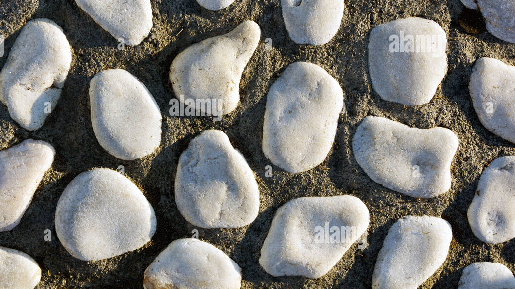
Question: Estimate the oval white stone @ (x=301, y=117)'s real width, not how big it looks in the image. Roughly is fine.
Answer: Roughly 4 cm.

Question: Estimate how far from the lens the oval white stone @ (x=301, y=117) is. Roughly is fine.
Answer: It's about 37 cm away.

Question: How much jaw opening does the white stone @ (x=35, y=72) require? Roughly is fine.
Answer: Around 3 cm across.

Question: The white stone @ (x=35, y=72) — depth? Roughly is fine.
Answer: Estimated at 36 cm.

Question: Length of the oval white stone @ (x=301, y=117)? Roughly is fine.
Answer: Estimated 6 cm.

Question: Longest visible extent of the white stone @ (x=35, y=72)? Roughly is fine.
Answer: 6 cm.

